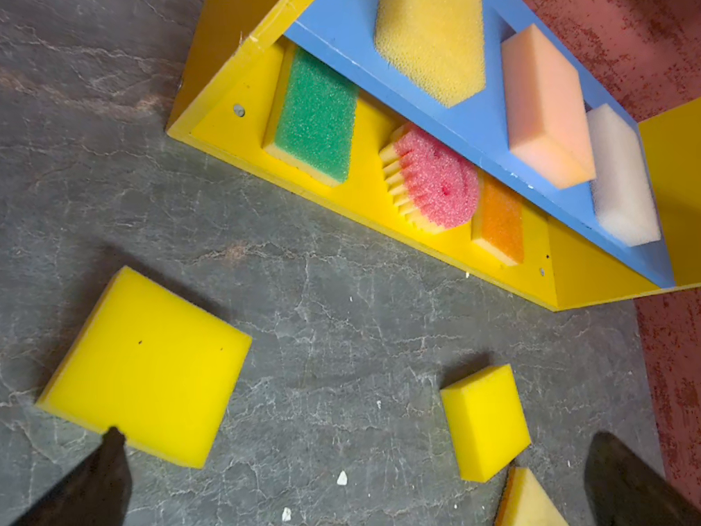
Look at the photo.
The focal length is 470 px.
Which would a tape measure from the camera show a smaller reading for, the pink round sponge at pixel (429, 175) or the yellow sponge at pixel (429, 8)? the yellow sponge
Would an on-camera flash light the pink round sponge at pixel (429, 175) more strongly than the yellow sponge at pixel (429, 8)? no
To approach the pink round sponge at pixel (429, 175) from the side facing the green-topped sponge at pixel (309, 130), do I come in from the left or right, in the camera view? left
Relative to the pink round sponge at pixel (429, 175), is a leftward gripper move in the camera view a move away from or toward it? away from
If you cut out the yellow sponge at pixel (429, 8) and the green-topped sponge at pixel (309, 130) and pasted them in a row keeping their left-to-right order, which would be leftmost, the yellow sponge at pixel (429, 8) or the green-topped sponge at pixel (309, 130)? the green-topped sponge
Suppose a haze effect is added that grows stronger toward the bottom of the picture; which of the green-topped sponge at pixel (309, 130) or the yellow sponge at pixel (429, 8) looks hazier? the green-topped sponge
